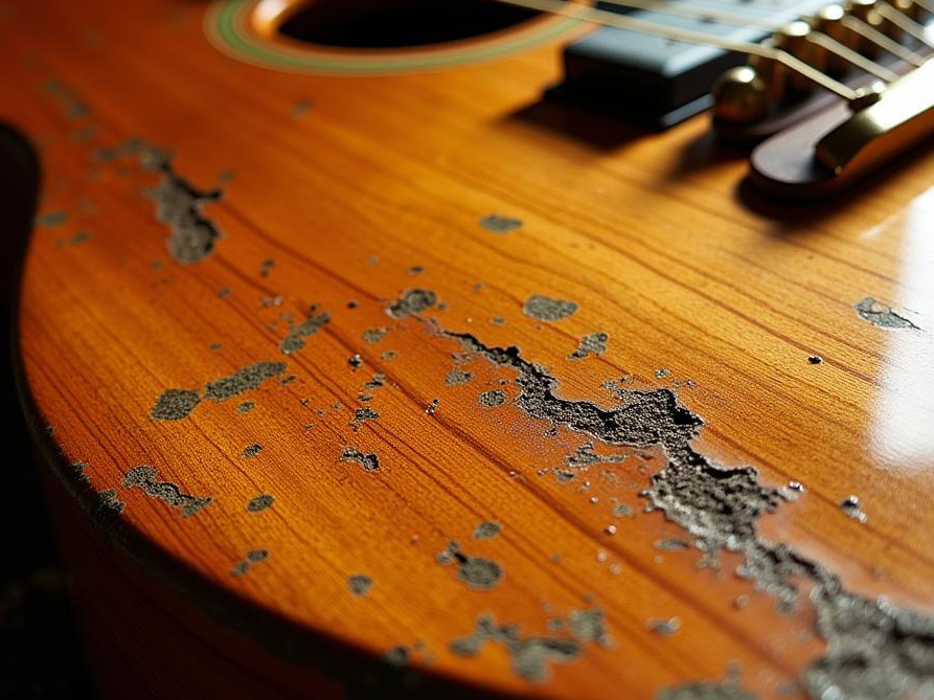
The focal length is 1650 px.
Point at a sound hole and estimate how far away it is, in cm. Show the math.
Location: (395, 15)
Edges: (281, 21), (539, 15)
Apparent span = sqrt((539 - 281)**2 + (21 - 15)**2) = 258 px
Actual span ~ 10.6 cm
Depth = focal length * actual span / apparent span = 1650 * 10.6 / 258 = 67.8 cm
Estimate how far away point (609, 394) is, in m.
0.42
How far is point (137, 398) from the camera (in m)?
0.44
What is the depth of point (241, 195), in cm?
51.1
